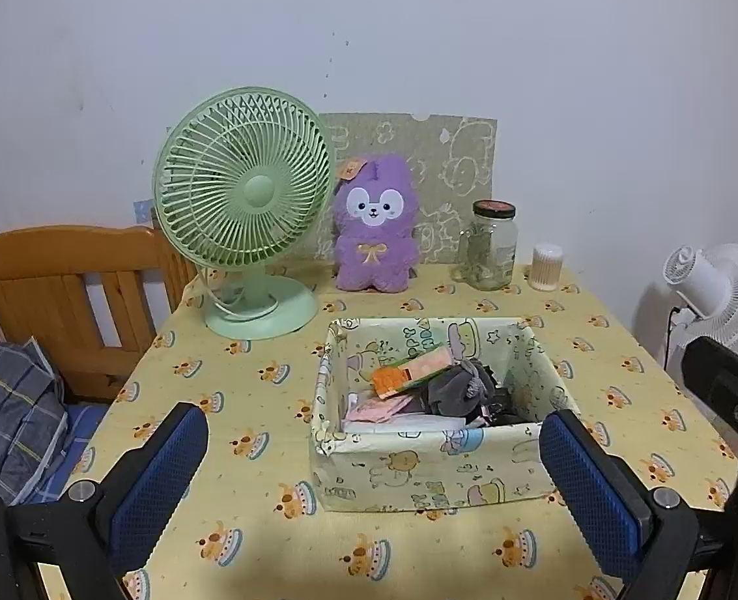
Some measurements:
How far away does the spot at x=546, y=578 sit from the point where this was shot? approx. 228 mm
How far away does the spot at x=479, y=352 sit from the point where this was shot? approx. 393 mm
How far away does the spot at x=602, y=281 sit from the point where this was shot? approx. 797 mm
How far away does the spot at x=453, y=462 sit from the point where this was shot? approx. 261 mm
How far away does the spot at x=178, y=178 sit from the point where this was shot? approx. 371 mm
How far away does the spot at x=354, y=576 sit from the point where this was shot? approx. 246 mm
